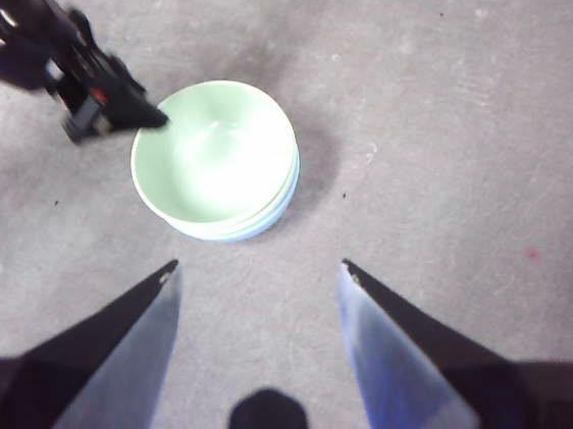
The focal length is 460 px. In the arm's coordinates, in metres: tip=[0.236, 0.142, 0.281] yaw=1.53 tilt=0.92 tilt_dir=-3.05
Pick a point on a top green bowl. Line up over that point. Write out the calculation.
Top green bowl: at (208, 169)
Going straight down, the gripper lands at: (313, 389)
Error right in the image ≈ -0.089 m
Error up in the image ≈ 0.192 m
Image right, in the arm's axes = (cos(yaw), sin(yaw)) = (cos(1.53), sin(1.53)) = (0.041, 0.999)
Image up, in the arm's axes = (-sin(yaw), cos(yaw)) = (-0.999, 0.041)
Move = error right · image right + error up · image up = -0.089 · (0.041, 0.999) + 0.192 · (-0.999, 0.041) = (-0.195, -0.081) m
New position = tip + move = (0.236, 0.142) + (-0.195, -0.081) = (0.041, 0.061) m
Length of the move = √((-0.195)² + (-0.081)²) = 0.211 m
Already lined up (within 0.02 m)? 0.211 ≥ 0.02, so no
